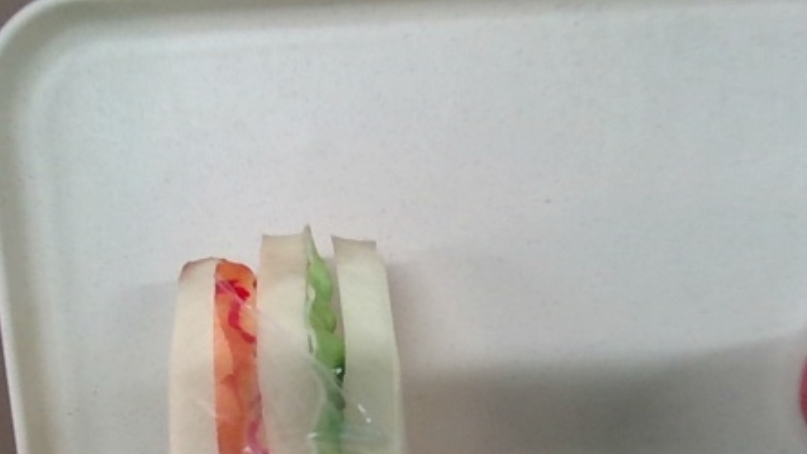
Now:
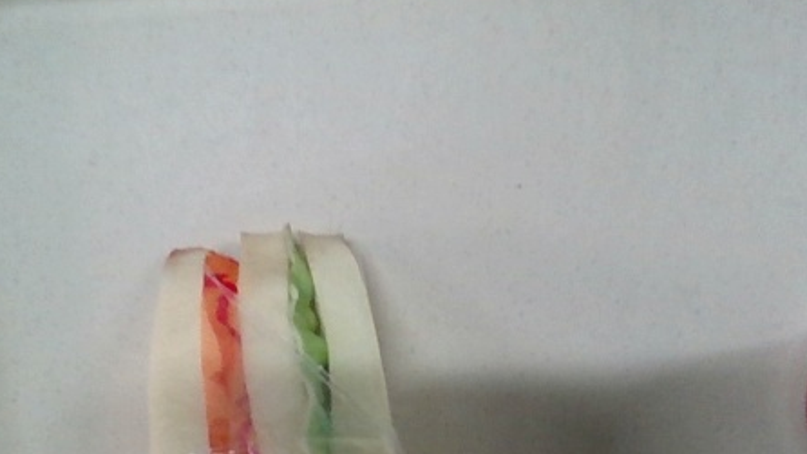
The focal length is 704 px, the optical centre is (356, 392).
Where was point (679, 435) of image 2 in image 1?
[687, 420]
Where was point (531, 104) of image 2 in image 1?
[558, 127]
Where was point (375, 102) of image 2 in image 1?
[420, 126]
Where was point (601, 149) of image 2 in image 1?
[620, 167]
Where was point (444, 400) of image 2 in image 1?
[479, 391]
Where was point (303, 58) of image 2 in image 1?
[356, 87]
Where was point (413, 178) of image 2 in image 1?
[453, 193]
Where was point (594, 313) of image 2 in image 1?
[613, 313]
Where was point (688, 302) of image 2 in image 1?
[696, 303]
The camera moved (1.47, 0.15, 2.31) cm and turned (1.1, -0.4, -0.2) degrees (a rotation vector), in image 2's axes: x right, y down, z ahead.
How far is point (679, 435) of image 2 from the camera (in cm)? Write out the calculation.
In image 1: (687, 420)
Lens distortion: small
Corrected for the turn = (687, 420) rotated by (-1.1, 0.4, 0.2) degrees = (693, 435)
Shift in x = 693 - 679 = 14 px
Pixels from centre = 693 - 356 = 337 px
Depth = (focal length · move right - pixels from centre · move ahead) / shift = (704 · 1.47 - 337 · 2.31) / 14 = (1034.88 - 778.47) / 14 = 256.41 / 14 = 18.3 cm
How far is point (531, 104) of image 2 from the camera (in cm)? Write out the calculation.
In image 1: (558, 127)
Lens distortion: small
Corrected for the turn = (558, 127) rotated by (-1.1, 0.4, 0.2) degrees = (563, 143)
Shift in y = 143 - 104 = 39 px
Pixels from centre = 143 - 392 = -249 px
Depth = (focal length · move down - pixels from centre · move ahead) / shift = (704 · 0.15 - (-249) · 2.31) / 39 = (105.6 - (-575.19)) / 39 = 680.79 / 39 = 17.5 cm
